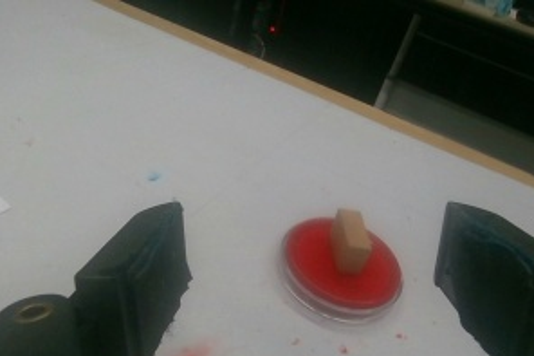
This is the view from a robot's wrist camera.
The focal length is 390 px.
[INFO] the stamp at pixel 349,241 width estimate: 2.4 cm
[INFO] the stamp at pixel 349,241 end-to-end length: 3.9 cm
